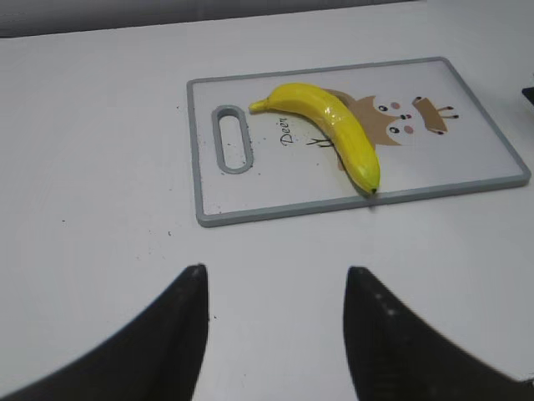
- Give me a length estimate for the grey-rimmed white plastic cutting board seen at (292, 175). Use centimetres. Just the number.
= 36.1
- The grey-rimmed white plastic cutting board seen at (292, 175) — depth? Use centimetres. Just the number.
= 44.8
- How distant is the banana seen at (304, 99) from the grey-rimmed white plastic cutting board seen at (292, 175)? Use centimetres. Just the number.
= 9.8
- So how far away from us is the banana seen at (304, 99) in this picture? Use centimetres. Just the number.
= 48.1
